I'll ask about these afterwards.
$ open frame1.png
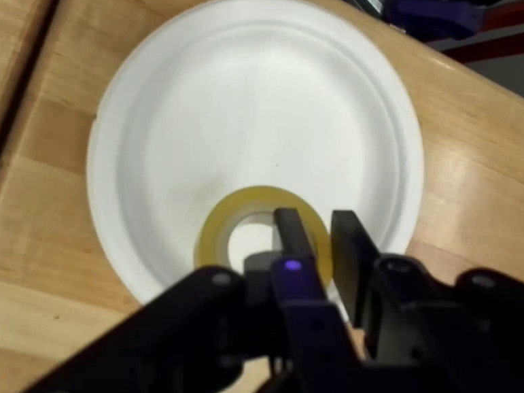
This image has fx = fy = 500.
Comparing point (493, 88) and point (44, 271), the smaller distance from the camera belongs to point (44, 271).
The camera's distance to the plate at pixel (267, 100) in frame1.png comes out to 0.23 meters.
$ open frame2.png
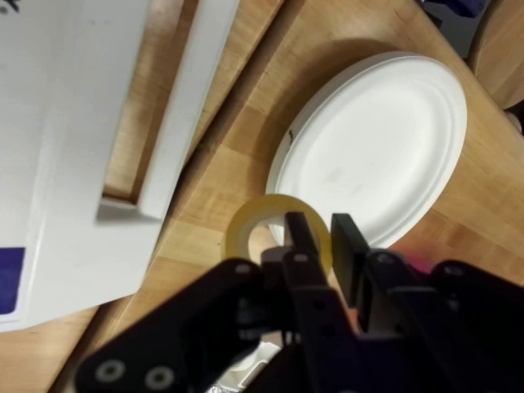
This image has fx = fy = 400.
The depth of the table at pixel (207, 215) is 0.24 meters.
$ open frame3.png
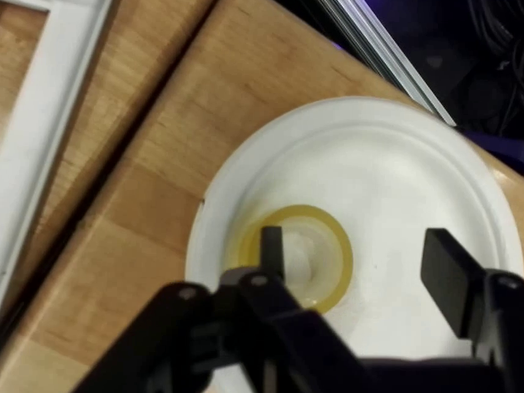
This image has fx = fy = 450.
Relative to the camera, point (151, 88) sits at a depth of 0.20 meters.
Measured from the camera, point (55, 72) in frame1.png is 0.20 meters away.
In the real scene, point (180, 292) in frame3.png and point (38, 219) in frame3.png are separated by 0.09 meters, point to point.
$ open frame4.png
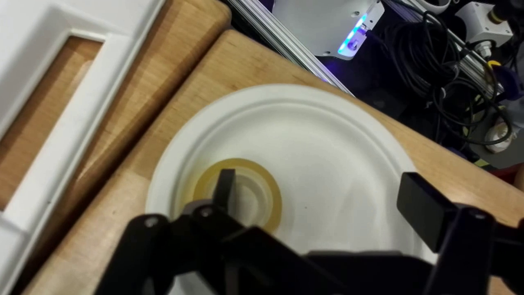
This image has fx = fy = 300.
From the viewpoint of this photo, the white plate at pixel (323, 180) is 0.18 meters away.
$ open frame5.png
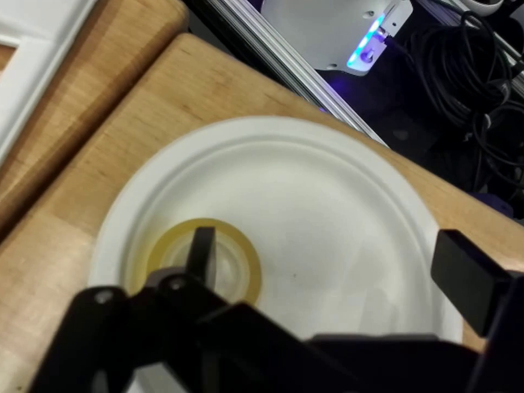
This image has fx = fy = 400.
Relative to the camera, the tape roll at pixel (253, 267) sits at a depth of 0.17 meters.
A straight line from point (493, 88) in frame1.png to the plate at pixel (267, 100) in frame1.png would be 0.14 meters long.
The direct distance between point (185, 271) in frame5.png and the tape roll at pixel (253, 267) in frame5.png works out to 0.06 meters.
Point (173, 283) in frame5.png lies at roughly 0.11 meters from the camera.
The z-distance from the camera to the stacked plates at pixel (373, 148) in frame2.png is 0.27 meters.
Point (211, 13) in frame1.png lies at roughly 0.20 meters from the camera.
